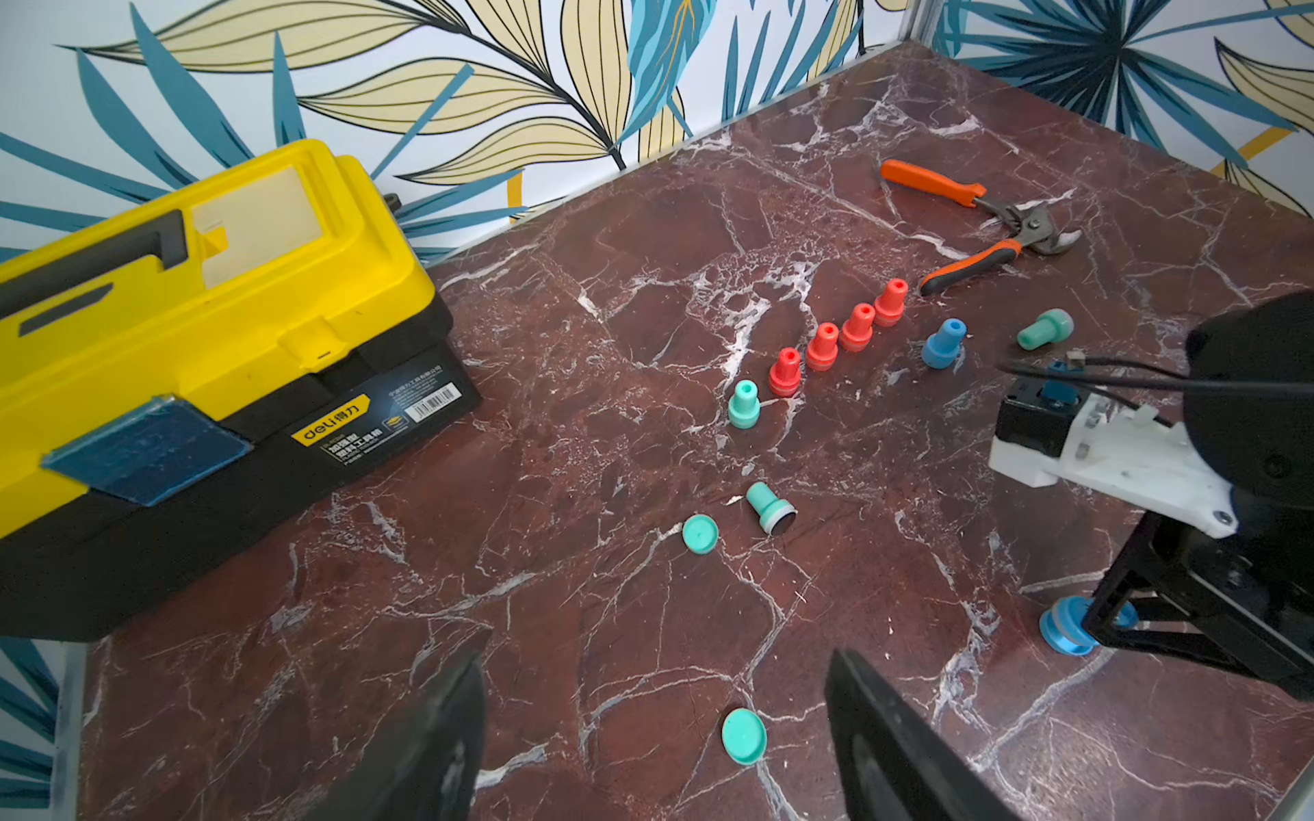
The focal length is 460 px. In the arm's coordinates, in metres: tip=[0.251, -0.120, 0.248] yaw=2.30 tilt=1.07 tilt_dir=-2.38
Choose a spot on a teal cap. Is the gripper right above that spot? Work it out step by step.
Teal cap: pixel (741, 728)
Spot straight below the gripper: (678, 718)
Error right in the picture ≈ 0.039 m
Error up in the picture ≈ -0.006 m
Picture right, in the arm's axes = (cos(yaw), sin(yaw)) = (cos(2.30), sin(2.30)) = (-0.666, 0.746)
Picture up, in the arm's axes = (-sin(yaw), cos(yaw)) = (-0.746, -0.666)
Move = error right × picture right + error up × picture up = 0.039 × (-0.666, 0.746) + (-0.006) × (-0.746, -0.666) = (-0.021, 0.033) m
New position = tip + move = (0.251, -0.120) + (-0.021, 0.033) = (0.230, -0.087) m
Distance to move = √((-0.021)² + 0.033²) = 0.039 m
Lined up (within 0.02 m)? 0.039 ≥ 0.02, so no
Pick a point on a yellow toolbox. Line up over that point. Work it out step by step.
Yellow toolbox: pixel (226, 354)
Spot straight below the gripper: (678, 718)
Error right in the picture ≈ -0.253 m
Error up in the picture ≈ 0.162 m
Picture right, in the arm's axes = (cos(yaw), sin(yaw)) = (cos(2.30), sin(2.30)) = (-0.666, 0.746)
Picture up, in the arm's axes = (-sin(yaw), cos(yaw)) = (-0.746, -0.666)
Move = error right × picture right + error up × picture up = -0.253 × (-0.666, 0.746) + 0.162 × (-0.746, -0.666) = (0.048, -0.297) m
New position = tip + move = (0.251, -0.120) + (0.048, -0.297) = (0.299, -0.417) m
Distance to move = √(0.048² + (-0.297)²) = 0.301 m
Lined up before moving (within 0.02 m)? 0.301 ≥ 0.02, so no
